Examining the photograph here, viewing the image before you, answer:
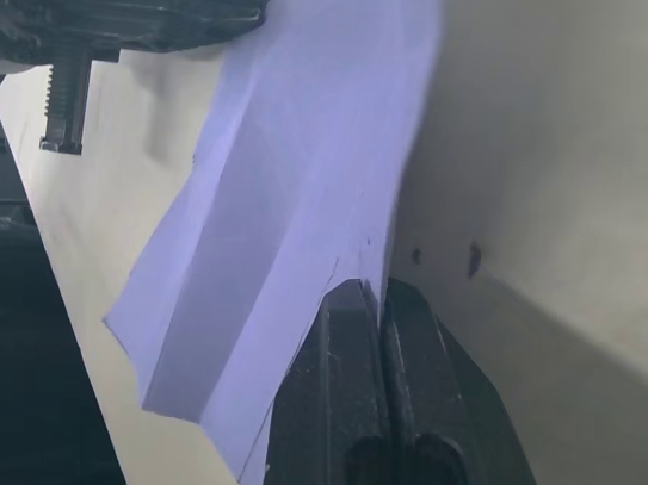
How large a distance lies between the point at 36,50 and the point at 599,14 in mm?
181

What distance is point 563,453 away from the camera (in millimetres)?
77

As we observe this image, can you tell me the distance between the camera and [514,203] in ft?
0.28

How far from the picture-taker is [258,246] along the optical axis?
0.14 metres

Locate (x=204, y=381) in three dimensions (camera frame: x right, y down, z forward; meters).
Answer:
(-0.036, 0.042, 0.141)

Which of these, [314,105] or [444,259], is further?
[314,105]

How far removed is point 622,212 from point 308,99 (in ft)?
0.28

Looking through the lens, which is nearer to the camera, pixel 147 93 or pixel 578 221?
pixel 578 221

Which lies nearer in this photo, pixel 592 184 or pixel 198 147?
pixel 592 184

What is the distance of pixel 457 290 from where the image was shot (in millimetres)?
92

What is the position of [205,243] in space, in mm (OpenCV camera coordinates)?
(-38, 0, 153)

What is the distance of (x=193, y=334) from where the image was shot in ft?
0.48

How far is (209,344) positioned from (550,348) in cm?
9.8

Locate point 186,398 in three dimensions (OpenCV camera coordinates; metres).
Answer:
(-0.043, 0.049, 0.145)

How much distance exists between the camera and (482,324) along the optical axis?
0.292ft

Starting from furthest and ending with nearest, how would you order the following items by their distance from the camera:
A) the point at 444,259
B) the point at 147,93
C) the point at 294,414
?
the point at 147,93
the point at 444,259
the point at 294,414

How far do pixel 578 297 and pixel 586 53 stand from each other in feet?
0.14

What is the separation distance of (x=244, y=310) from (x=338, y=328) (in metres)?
0.07

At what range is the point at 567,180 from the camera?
0.08 metres

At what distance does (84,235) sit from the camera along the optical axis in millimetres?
275

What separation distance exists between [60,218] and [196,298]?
21.8cm

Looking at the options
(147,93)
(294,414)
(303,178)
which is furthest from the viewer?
(147,93)

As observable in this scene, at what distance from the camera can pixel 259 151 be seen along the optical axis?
14.3 cm
